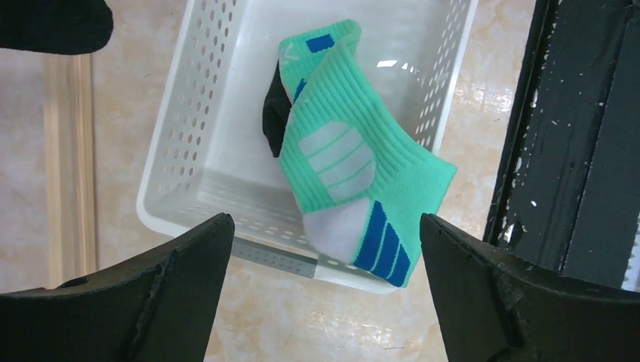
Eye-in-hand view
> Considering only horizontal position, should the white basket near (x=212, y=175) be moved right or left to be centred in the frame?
right
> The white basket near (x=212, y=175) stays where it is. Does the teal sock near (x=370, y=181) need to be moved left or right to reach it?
left
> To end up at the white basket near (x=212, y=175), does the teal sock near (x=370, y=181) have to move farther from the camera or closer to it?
farther
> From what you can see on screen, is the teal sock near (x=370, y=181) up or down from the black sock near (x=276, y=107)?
down
